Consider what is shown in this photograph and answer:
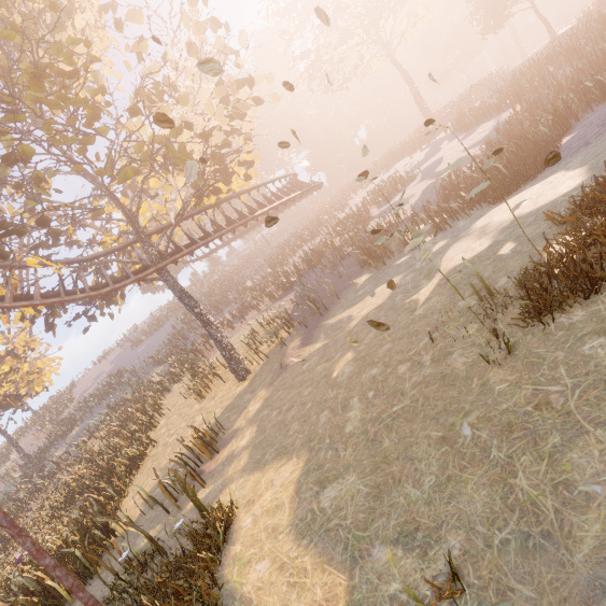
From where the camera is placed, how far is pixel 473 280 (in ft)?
25.2

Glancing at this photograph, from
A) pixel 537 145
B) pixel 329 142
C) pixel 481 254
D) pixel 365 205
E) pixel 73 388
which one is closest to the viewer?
pixel 481 254

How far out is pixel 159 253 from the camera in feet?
55.4

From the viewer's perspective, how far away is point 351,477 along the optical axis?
198 inches

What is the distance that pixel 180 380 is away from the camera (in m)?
24.6

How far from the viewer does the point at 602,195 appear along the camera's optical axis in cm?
582

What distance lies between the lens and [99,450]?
910 inches

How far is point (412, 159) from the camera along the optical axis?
3209cm

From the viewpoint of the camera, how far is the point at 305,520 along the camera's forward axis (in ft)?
16.1

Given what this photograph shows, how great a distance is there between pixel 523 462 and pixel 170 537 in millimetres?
7658

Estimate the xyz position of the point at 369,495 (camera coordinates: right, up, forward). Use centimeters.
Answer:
(88, -257, 448)

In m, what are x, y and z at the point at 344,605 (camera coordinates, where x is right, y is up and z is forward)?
(0.44, -3.16, 3.47)

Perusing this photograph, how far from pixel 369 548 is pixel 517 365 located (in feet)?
9.56

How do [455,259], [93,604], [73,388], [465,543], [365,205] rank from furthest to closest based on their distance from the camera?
[73,388] → [365,205] → [455,259] → [93,604] → [465,543]

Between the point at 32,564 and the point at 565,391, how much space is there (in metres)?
16.6

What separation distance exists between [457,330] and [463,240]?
233 inches

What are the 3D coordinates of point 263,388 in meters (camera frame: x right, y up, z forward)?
(-1.60, -3.43, 13.67)

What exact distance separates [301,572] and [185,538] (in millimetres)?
4020

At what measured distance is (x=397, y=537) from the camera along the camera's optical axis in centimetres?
371

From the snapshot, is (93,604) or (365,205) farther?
(365,205)

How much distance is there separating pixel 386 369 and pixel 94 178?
54.0 feet

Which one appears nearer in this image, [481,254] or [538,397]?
[538,397]

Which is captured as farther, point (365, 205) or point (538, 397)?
point (365, 205)
